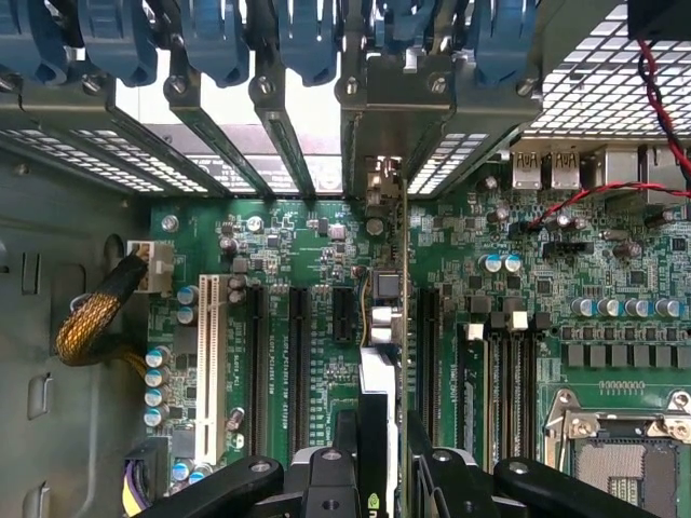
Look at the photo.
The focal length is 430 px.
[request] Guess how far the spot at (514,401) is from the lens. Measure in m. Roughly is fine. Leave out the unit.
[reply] 0.20
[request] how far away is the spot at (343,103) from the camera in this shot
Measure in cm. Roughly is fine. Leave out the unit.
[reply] 10
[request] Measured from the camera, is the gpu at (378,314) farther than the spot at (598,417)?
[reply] No
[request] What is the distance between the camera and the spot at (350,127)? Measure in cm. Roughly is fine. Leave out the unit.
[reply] 11
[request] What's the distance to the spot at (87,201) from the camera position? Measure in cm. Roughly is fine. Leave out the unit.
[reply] 17
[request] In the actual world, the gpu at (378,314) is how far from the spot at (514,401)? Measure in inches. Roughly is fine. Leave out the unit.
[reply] 4
